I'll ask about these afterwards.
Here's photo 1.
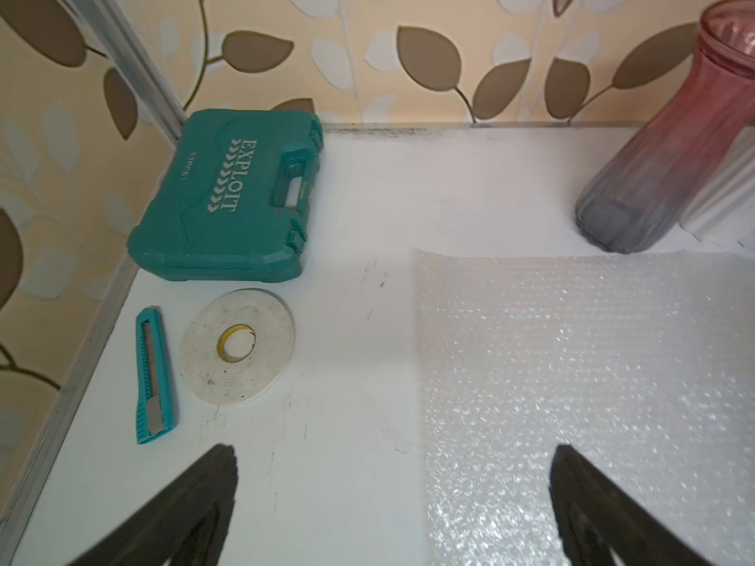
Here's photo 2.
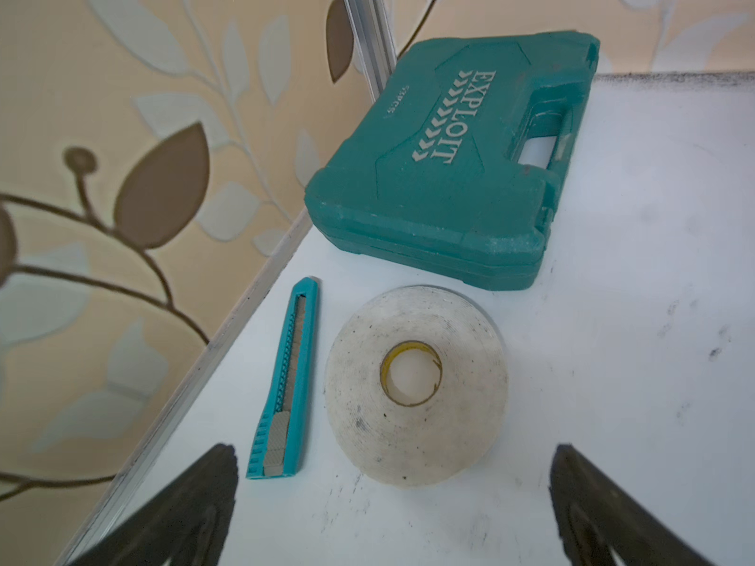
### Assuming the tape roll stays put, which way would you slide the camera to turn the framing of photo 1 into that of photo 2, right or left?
left

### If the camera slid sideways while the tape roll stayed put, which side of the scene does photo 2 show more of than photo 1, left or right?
left

